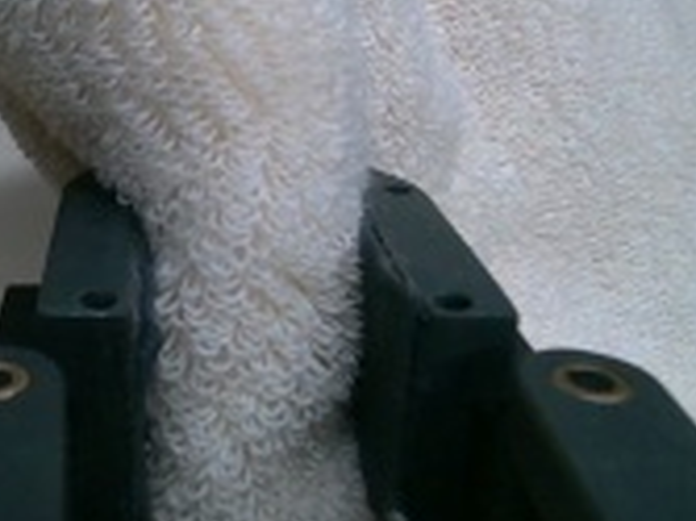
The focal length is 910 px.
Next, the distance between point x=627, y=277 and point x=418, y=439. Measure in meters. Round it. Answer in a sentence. A straight line from point x=627, y=277 to point x=418, y=439 would be 0.07 m long.
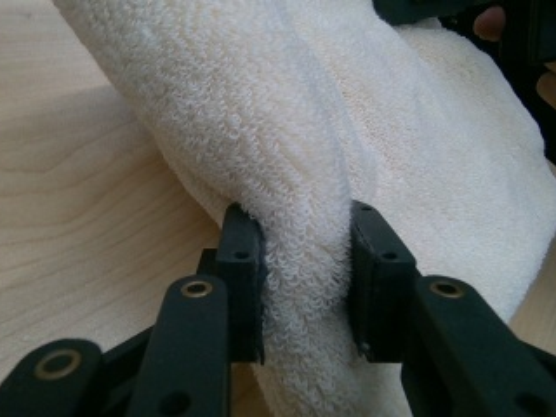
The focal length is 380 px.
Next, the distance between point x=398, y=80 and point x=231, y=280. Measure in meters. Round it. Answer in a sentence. A straight line from point x=398, y=80 to point x=231, y=280 would be 0.12 m long.
